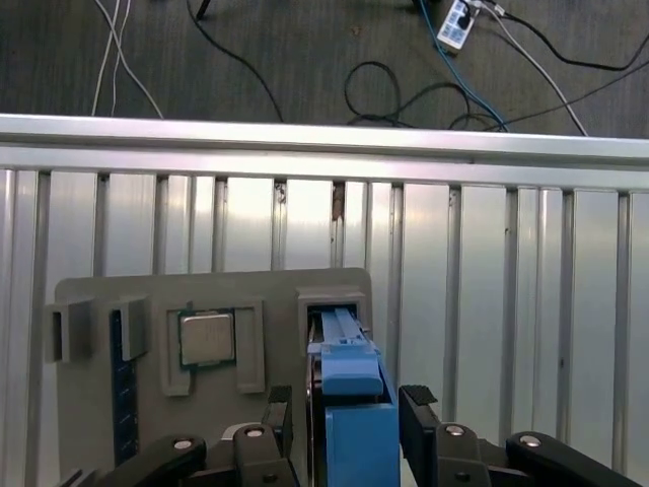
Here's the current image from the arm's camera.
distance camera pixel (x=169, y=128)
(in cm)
27.1
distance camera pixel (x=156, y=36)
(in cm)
112.1
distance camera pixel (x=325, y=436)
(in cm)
12.2
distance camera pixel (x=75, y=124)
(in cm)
26.9
